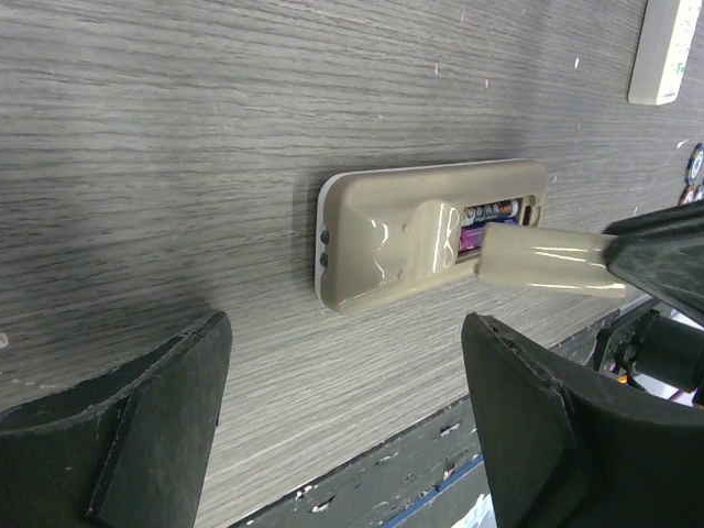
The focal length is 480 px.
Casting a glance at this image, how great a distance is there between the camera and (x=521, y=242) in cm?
17.2

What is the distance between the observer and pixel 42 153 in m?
0.108

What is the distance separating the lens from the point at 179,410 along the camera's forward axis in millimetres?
102

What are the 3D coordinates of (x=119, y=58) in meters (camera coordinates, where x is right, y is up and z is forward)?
(-0.055, 0.048, 0.112)

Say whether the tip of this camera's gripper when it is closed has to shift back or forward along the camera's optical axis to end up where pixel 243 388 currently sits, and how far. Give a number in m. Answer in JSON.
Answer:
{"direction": "forward", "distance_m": 0.019}

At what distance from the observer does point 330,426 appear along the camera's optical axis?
0.207 metres

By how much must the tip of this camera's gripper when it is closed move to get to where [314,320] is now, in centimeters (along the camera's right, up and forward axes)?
(-1.5, -0.3, 3.1)

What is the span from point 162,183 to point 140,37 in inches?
1.38

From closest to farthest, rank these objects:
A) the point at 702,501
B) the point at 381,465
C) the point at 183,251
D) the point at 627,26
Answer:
the point at 702,501 < the point at 183,251 < the point at 381,465 < the point at 627,26

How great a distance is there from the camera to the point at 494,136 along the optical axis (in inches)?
8.67

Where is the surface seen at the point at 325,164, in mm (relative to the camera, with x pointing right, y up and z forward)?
(-9, 34, 161)

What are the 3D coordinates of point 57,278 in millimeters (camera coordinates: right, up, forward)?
(-73, -4, 118)

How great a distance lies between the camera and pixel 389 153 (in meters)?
0.179

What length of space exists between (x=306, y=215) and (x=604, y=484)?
118mm

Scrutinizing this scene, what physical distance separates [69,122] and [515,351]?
0.116 metres

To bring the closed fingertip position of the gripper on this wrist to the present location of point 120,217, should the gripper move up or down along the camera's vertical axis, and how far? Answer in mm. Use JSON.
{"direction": "up", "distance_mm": 31}

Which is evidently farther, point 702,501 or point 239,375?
point 239,375

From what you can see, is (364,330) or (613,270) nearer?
(613,270)

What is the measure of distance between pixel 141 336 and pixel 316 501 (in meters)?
0.126

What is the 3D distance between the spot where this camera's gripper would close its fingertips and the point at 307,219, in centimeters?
4.0

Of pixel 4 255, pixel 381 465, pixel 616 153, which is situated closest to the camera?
pixel 4 255

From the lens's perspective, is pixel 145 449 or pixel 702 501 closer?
pixel 702 501

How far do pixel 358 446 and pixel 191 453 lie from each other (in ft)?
0.423

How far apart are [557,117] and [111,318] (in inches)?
9.18

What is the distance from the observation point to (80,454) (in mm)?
64

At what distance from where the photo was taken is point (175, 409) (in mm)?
99

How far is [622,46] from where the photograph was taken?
10.89 inches
